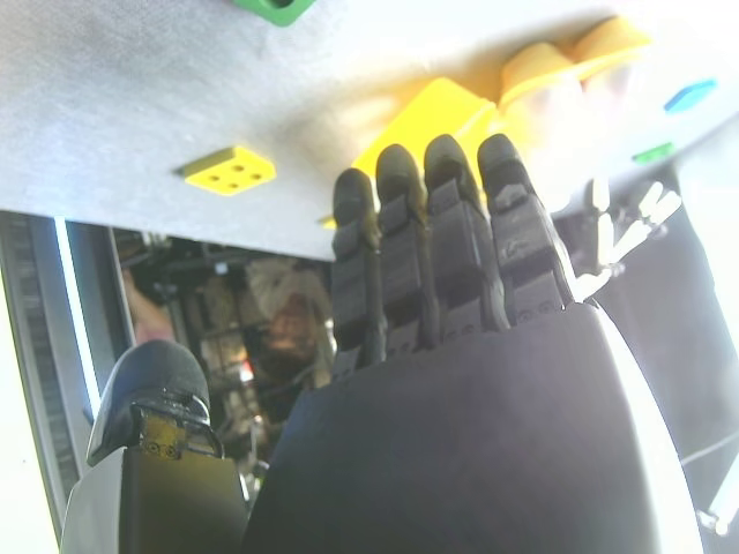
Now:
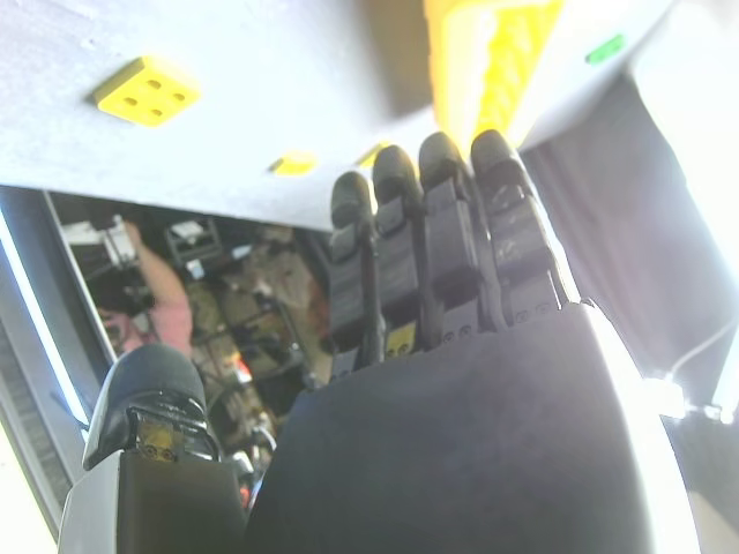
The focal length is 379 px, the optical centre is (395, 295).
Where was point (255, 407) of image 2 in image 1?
[253, 410]
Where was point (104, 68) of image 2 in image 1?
[198, 153]
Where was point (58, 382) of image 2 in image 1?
[86, 386]
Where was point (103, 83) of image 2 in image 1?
[193, 162]
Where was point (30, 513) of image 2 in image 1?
[40, 509]
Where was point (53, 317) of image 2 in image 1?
[92, 322]
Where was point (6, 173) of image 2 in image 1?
[87, 216]
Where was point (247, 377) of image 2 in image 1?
[249, 378]
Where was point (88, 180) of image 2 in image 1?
[156, 223]
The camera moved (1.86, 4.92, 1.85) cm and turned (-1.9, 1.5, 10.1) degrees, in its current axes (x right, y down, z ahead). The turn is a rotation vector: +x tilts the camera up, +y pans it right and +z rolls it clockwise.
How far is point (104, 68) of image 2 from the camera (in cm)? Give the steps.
Match in image 1: (198, 153)
Lens distortion: small
With the camera's turn undone = (198, 153) rotated by (1.9, -1.5, -10.1) degrees = (159, 175)
Parallax in y = 175 - 68 = 107 px
Pixels from centre = 175 - 295 = -120 px
Depth = (focal length × move down - pixels from centre × move ahead) / parallax = (379 × 4.92 - (-120) × 1.85) / 107 = (1864.68 - (-222)) / 107 = 2086.68 / 107 = 19.5 cm
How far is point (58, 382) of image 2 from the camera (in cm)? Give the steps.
Match in image 1: (86, 386)
Lens distortion: small
With the camera's turn undone = (86, 386) rotated by (1.9, -1.5, -10.1) degrees = (92, 429)
Parallax in y = 429 - 382 = 47 px
Pixels from centre = 429 - 295 = 134 px
Depth = (focal length × move down - pixels from centre × move ahead) / parallax = (379 × 4.92 - 134 × 1.85) / 47 = (1864.68 - 247.9) / 47 = 1616.78 / 47 = 34.4 cm
